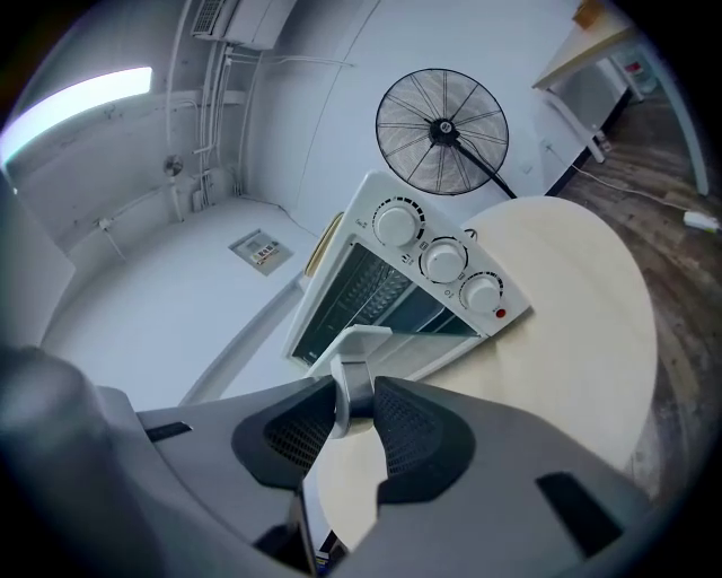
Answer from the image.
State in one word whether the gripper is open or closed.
closed

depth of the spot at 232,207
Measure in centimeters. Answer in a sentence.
I'd estimate 172.2 cm.

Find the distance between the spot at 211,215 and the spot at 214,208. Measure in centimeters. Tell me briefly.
15.9 cm or so.

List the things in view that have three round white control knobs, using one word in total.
oven

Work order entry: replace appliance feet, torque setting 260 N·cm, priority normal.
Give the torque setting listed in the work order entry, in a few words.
260 N·cm

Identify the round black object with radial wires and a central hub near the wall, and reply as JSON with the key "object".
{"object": "fan"}

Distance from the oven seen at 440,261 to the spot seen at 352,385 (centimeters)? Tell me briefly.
Roughly 13.8 cm in a straight line.

